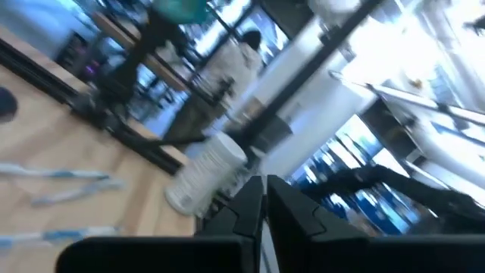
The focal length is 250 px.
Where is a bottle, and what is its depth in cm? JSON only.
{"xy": [208, 173], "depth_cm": 59.7}
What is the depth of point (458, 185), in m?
4.18
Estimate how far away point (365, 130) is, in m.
4.95
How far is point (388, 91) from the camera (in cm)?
327.4
